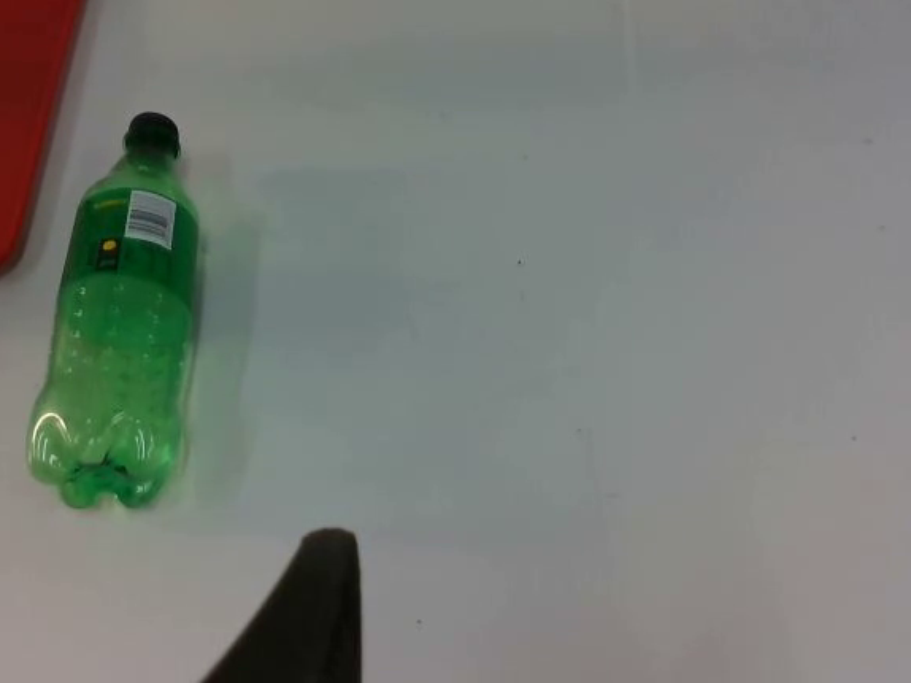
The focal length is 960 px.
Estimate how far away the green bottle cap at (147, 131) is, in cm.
52.9
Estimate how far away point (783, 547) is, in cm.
41.9
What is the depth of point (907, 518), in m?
0.426
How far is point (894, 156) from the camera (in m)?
0.575
